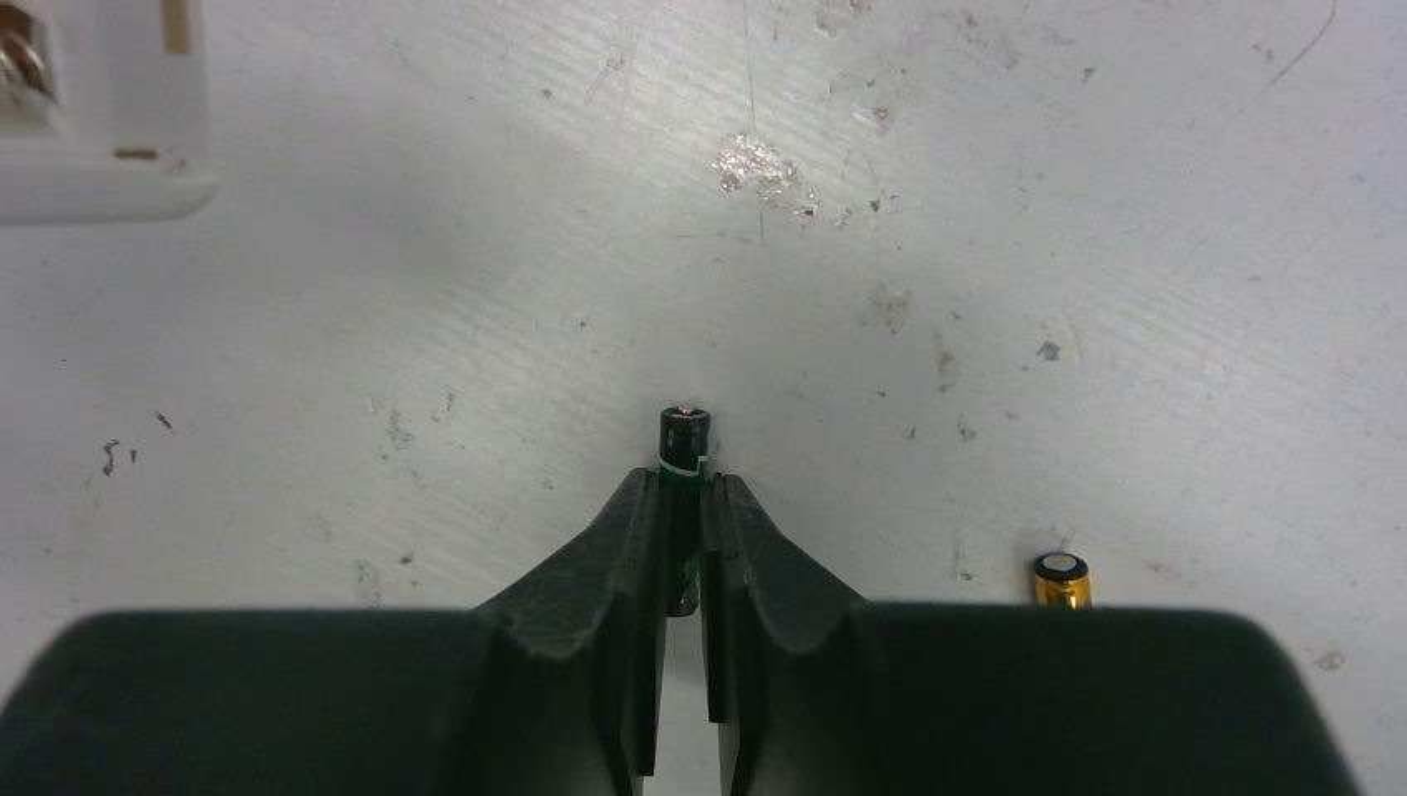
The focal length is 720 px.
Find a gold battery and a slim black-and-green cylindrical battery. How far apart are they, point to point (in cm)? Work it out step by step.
Gold battery: pixel (1057, 571), depth ≈ 14.9 cm
Slim black-and-green cylindrical battery: pixel (686, 422), depth ≈ 14.2 cm
Offset in the image plane ≈ 8.3 cm
Depth offset = 14.9 - 14.2 = 0.7 cm
Total distance = √(offset in the image plane² + depth offset²) = √(8.3² + 0.7²) = 8.3 cm
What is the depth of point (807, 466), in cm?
15.0
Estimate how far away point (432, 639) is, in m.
0.033
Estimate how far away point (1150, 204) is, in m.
0.135
